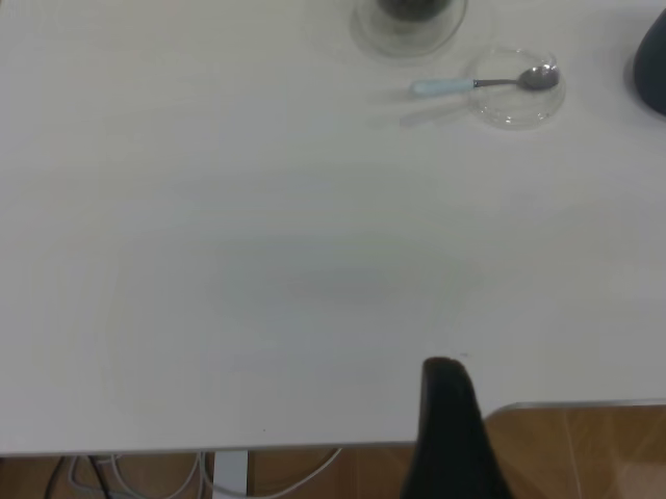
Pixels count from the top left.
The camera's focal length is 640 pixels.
spoon in frame ... Yes
